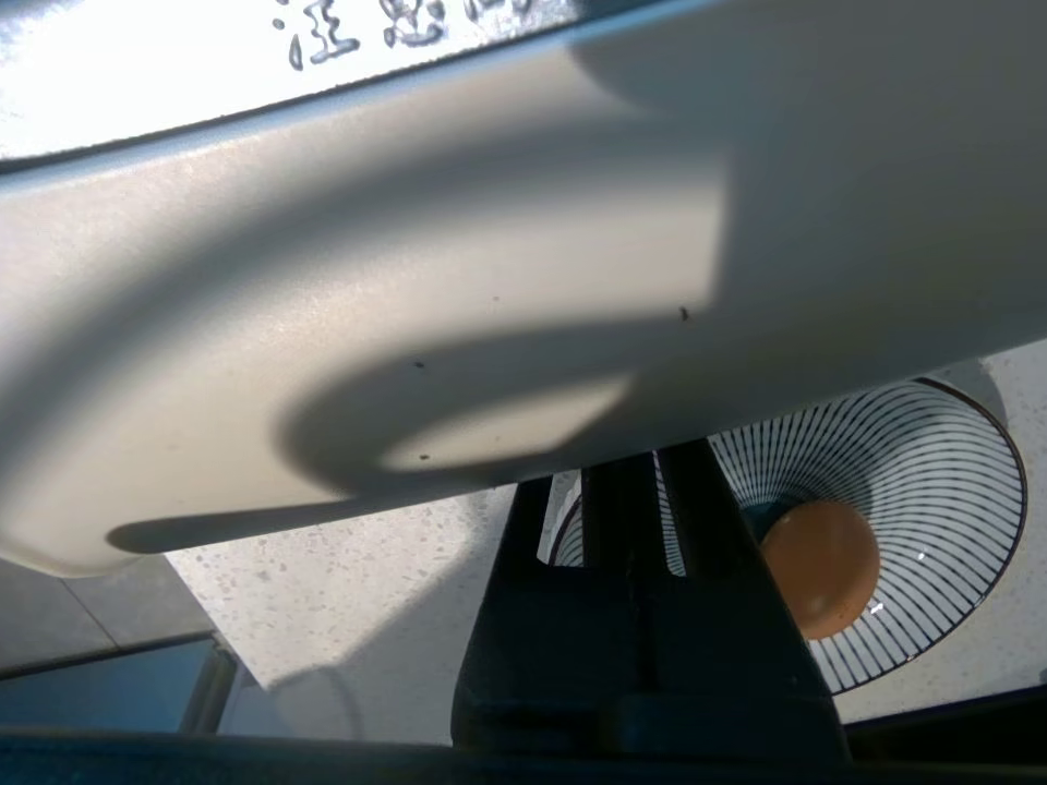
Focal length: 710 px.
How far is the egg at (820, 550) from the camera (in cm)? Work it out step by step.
Physical size ≈ 4.4 cm
Edge pixels: (798, 505), (855, 619)
Size in the image = √((855 - 798)² + (619 - 505)²) = 127 px
Distance = focal length · physical size / size in the image = 710 · 4.4 / 127 = 24.6 cm
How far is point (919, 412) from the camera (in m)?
0.249
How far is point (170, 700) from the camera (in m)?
1.363
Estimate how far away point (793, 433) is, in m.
0.253
